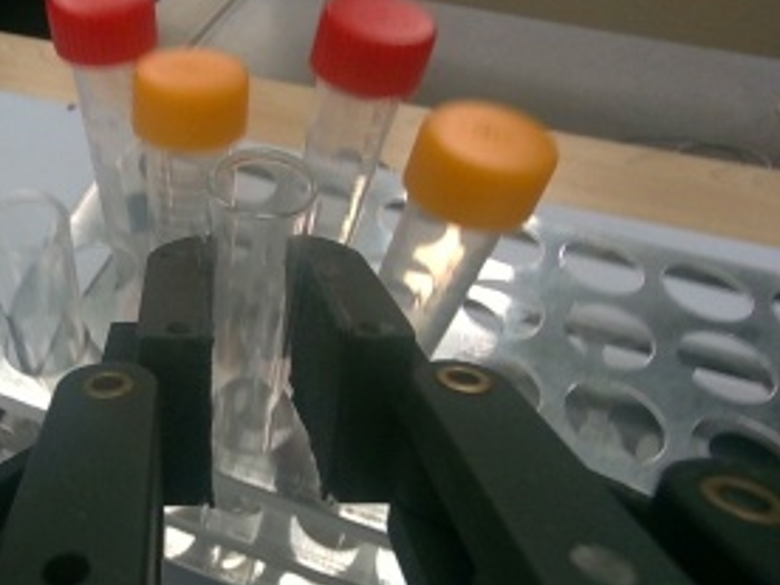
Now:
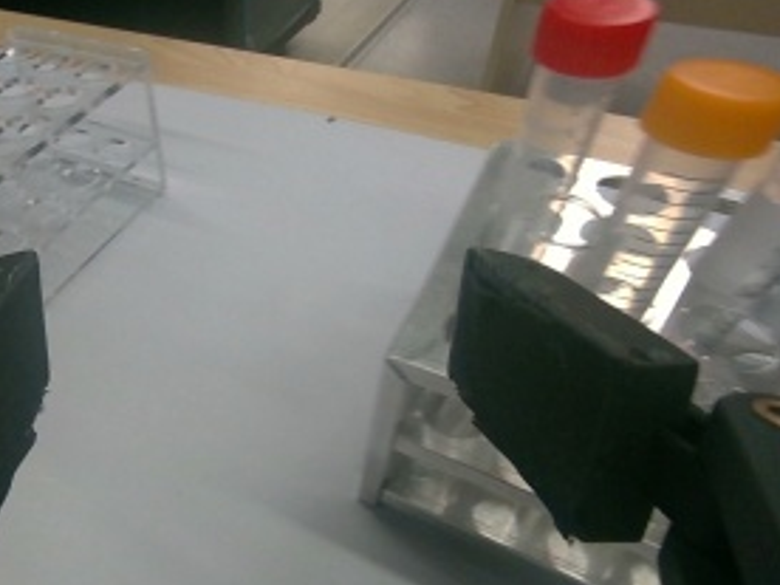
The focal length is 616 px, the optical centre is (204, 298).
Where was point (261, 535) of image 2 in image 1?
out of view
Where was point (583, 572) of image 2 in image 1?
[193, 563]
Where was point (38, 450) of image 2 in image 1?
out of view
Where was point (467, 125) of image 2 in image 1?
hidden
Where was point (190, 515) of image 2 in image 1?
out of view
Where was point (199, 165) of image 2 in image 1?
out of view
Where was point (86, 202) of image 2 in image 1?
out of view
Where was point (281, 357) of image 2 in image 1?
out of view
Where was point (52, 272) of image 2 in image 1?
out of view
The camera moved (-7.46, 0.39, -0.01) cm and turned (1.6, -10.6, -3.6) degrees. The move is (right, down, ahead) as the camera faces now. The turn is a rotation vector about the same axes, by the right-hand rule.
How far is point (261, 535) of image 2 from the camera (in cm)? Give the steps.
Match in image 1: out of view, so can't triangulate
Depth by eye: about 18.7 cm
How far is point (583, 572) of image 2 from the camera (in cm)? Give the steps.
Match in image 1: (193, 563)
Lens distortion: small
Without the rotation = (193, 563) rotated by (-1.6, 10.6, 3.6) degrees = (291, 589)
Disparity in x = 291 - 583 = -292 px
Pixels from centre = 291 - 204 = 87 px
Depth = (focal length * move right - pixels from centre * move ahead) / disparity = (616 * (-7.46) - 87 * (-0.01)) / (-292) = (-4595.36 - (-0.87)) / (-292) = -4594.49 / (-292) = 15.7 cm
